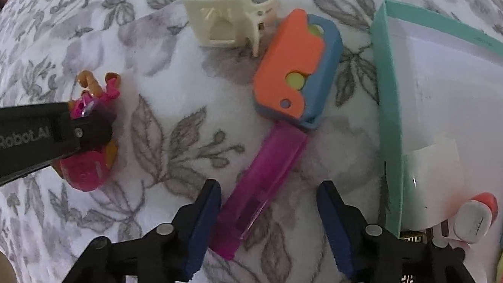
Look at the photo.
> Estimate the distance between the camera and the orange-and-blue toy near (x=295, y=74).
12.5 centimeters or so.
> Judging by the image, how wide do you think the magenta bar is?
1.9 centimeters, roughly.
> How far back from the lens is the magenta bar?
The depth is 12.2 centimeters.
